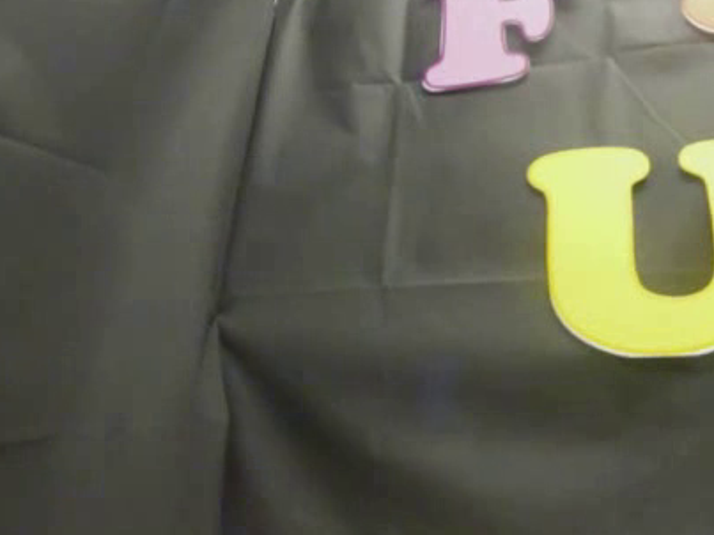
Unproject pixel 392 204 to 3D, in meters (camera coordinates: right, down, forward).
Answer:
(0.053, -0.113, 0.887)

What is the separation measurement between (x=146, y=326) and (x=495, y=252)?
0.516 m

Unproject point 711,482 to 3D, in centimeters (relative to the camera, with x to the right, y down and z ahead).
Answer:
(44.5, 31.0, 57.1)

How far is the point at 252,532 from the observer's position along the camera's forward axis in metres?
0.854

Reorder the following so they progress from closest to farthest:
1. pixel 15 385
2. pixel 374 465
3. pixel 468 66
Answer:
pixel 15 385 → pixel 374 465 → pixel 468 66

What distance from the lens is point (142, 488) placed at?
0.706 m

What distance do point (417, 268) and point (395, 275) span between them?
0.034 metres

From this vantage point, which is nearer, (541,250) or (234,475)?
(541,250)

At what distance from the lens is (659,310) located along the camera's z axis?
0.642m

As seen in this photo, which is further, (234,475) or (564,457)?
(234,475)

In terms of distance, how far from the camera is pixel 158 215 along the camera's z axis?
0.839 m

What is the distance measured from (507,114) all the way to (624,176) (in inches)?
9.00

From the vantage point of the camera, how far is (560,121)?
2.628ft

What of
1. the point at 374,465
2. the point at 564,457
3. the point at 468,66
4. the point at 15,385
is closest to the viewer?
the point at 15,385

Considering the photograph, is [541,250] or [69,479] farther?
[541,250]

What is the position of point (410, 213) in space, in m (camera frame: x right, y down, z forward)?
(0.080, -0.095, 0.867)

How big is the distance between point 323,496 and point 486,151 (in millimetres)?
659

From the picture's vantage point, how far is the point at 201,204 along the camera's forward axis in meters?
0.918

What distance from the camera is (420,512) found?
737mm

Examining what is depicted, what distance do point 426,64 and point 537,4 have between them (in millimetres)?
239

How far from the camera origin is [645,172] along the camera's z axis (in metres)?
0.702

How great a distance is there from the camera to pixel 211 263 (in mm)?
923

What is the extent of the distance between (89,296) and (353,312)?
0.387m
